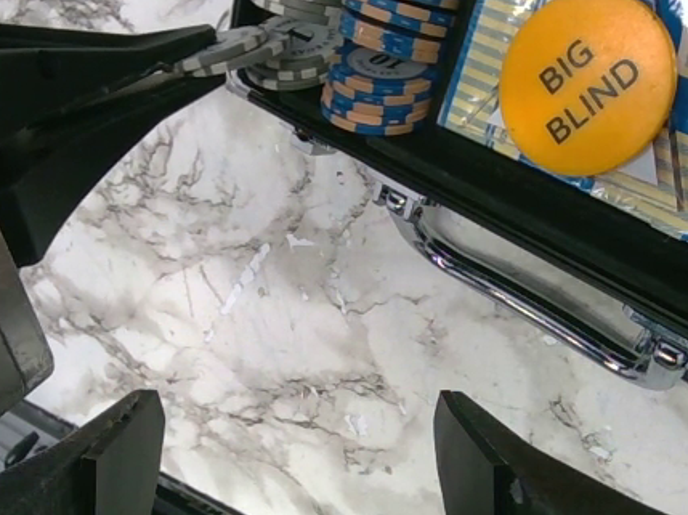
1. How far do the fingertips need to slide left or right to match up with the metal handle near (659,361)? (Unit: centimeters) Number only. Count right as positive.
+10.3
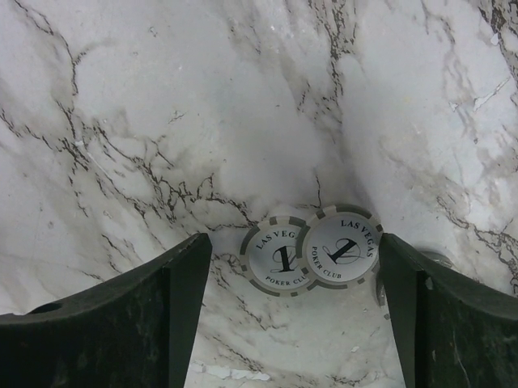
2. How far do the fingertips need to slide left or right to match up with the grey poker chip near (272,271)? (Unit: centimeters) Number only. Positive means right.
-1.2
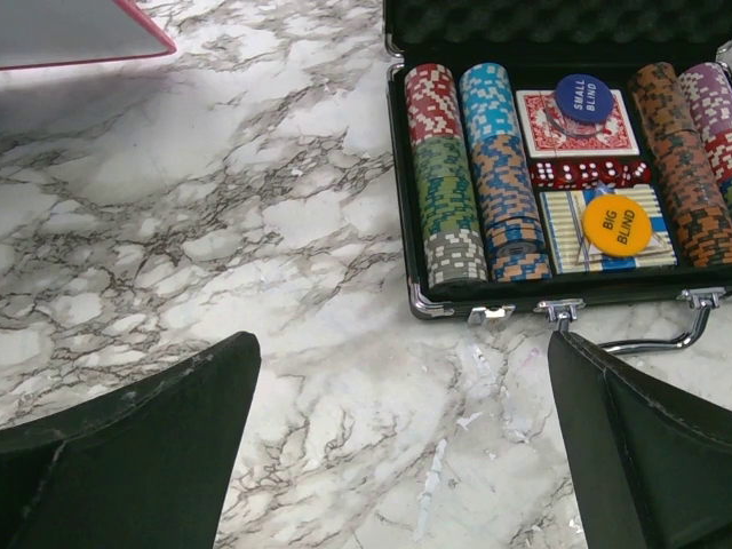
3. How far do the fingertips need to slide left or right to match up with the case near (551,39)? (Unit: centimeters) Number only. Count right as positive.
+10.9
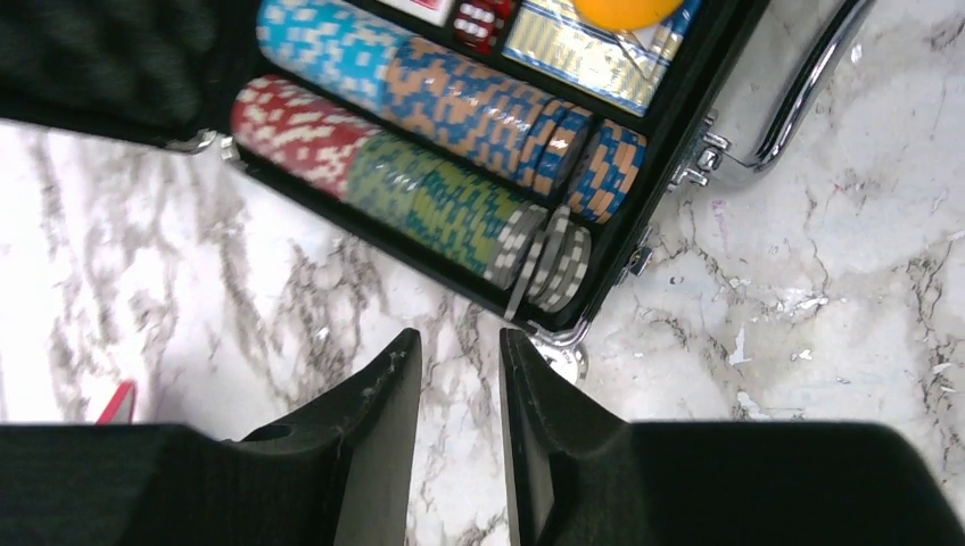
4. How far do the fingertips need to slide left or right to match up with the case near (129,71)? (Unit: centimeters) Number only. Use signs: + is right.
-15.0
